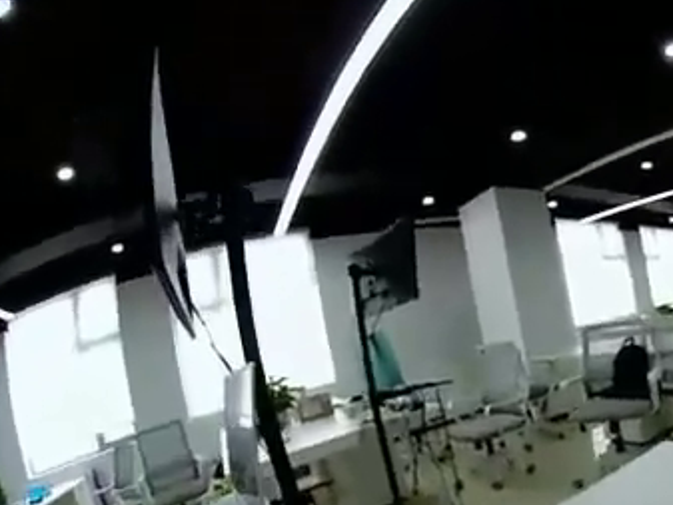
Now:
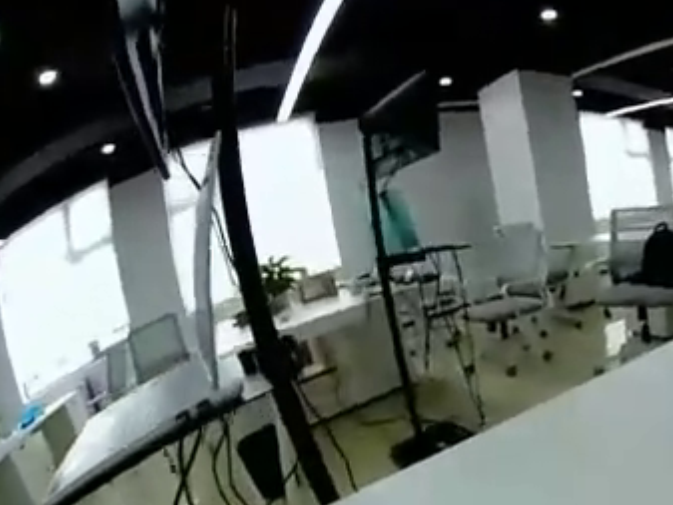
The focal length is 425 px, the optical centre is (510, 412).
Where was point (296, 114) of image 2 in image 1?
[292, 229]
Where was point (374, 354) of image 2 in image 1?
[368, 471]
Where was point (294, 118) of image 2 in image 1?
[290, 233]
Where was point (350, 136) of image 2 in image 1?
[341, 258]
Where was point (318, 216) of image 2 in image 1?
[314, 332]
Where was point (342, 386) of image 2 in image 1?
[339, 500]
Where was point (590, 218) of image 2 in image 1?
[570, 325]
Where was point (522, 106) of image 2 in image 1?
[499, 222]
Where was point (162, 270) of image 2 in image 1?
[167, 376]
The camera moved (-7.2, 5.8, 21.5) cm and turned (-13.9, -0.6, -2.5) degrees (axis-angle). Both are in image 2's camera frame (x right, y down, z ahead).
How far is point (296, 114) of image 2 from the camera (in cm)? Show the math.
Match in image 1: (292, 229)
Lens distortion: too large to triangulate
Depth ≈ 319.2 cm
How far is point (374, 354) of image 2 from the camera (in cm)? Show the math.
Match in image 1: (368, 471)
Lens distortion: too large to triangulate
Depth ≈ 268.9 cm
